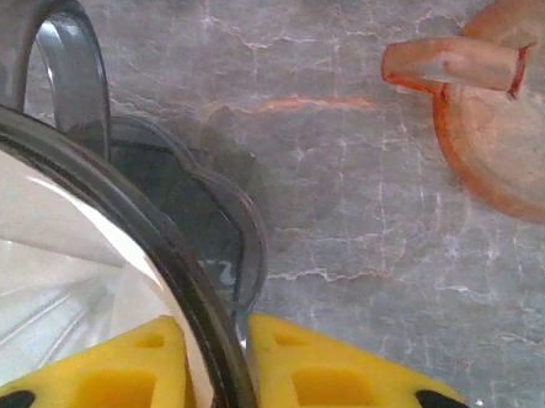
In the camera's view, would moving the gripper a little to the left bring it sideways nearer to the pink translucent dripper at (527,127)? no
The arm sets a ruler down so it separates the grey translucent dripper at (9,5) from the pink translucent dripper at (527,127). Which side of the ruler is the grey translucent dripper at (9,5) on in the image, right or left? left
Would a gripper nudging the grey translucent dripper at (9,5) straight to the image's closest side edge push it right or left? left
